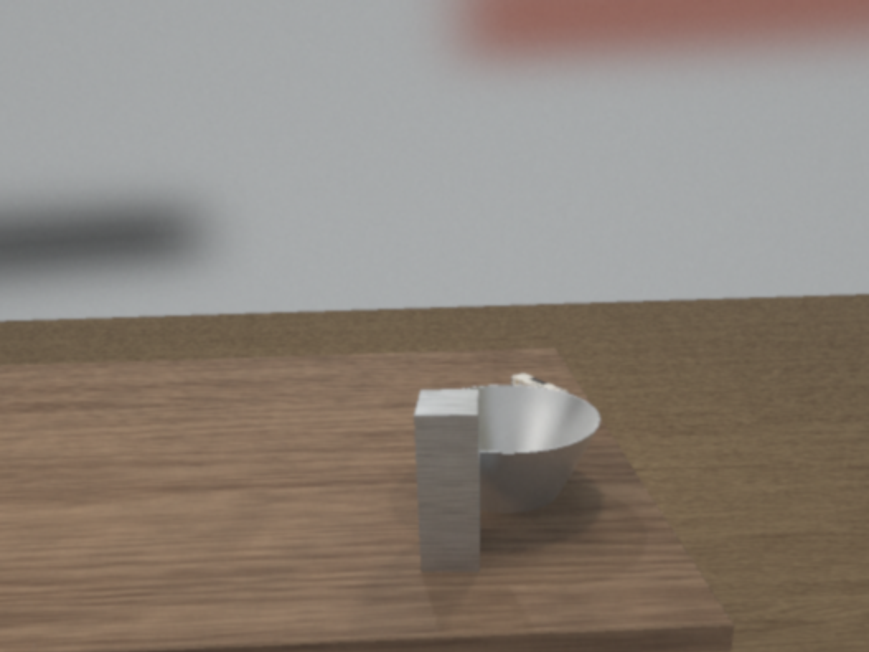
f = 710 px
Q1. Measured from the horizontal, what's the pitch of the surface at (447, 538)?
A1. 90 degrees

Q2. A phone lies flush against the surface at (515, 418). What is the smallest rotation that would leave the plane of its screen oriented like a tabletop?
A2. 65 degrees

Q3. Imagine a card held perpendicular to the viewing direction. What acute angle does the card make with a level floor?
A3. 76 degrees

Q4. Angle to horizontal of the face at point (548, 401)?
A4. 68 degrees

